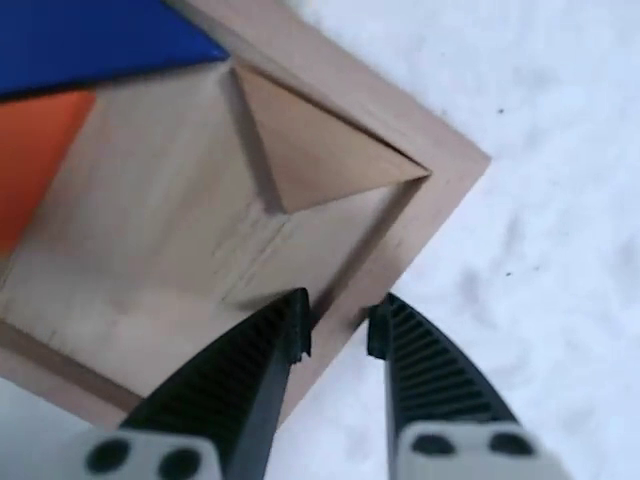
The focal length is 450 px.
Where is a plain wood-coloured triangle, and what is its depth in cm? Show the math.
Pixel: (320, 151)
Opposite edges: (283, 206), (333, 116)
Apparent span = √((333 - 283)² + (206 - 116)²) = 103 px
True span ≈ 2.4 cm
Depth = focal length · true span / apparent span = 450 · 2.4 / 103 = 10.5 cm
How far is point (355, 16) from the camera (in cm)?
10.1
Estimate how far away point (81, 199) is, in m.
0.12
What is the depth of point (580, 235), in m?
0.12
